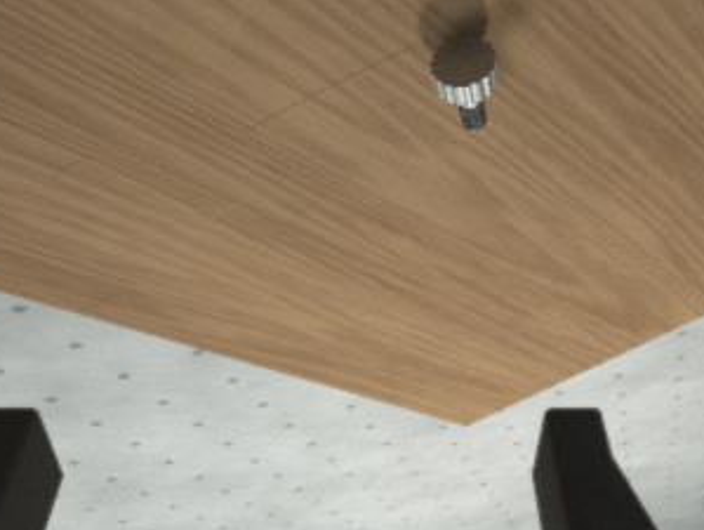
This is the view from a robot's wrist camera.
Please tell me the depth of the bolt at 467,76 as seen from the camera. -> Approximately 242 mm
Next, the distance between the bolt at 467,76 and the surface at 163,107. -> Approximately 88 mm
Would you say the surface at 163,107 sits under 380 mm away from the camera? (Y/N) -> Y
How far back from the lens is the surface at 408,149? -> Approximately 289 mm
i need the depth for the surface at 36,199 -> Approximately 277 mm
